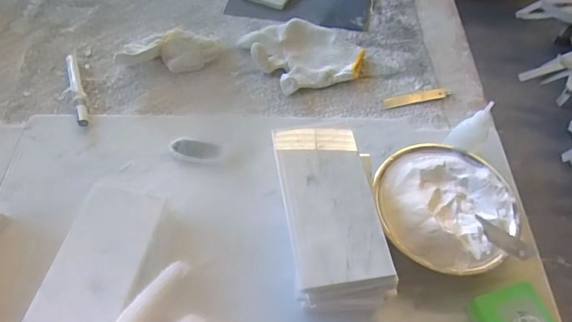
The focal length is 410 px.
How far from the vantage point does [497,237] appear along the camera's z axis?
16.19 inches

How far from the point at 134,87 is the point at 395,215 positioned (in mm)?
393

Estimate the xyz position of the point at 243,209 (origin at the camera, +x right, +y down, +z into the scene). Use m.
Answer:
(-0.049, 0.055, 0.476)

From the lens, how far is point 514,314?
15.42 inches

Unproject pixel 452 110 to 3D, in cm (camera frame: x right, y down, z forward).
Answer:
(23.1, -7.0, 57.3)

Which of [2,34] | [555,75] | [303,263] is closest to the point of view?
[303,263]

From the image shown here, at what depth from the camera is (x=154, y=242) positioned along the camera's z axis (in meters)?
0.400

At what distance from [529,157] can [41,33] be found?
170.6cm

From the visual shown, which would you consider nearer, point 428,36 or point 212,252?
point 212,252

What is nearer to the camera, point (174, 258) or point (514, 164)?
point (174, 258)

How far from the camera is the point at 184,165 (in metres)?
0.500

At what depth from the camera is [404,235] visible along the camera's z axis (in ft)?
1.364

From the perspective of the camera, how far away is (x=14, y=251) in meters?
0.435

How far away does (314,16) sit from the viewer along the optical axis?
0.656 metres

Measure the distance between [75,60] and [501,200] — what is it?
1.911ft

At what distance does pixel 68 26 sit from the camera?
2.106 feet

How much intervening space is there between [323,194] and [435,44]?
0.396 meters

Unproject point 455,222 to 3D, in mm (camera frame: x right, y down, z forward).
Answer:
(175, 64, 428)

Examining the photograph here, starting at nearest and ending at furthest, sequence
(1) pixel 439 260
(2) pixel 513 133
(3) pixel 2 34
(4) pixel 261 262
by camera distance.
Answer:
1. (1) pixel 439 260
2. (4) pixel 261 262
3. (3) pixel 2 34
4. (2) pixel 513 133

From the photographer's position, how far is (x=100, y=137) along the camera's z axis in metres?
0.521

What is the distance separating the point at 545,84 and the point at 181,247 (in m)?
1.555

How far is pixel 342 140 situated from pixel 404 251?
0.130m

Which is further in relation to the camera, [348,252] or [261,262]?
[261,262]
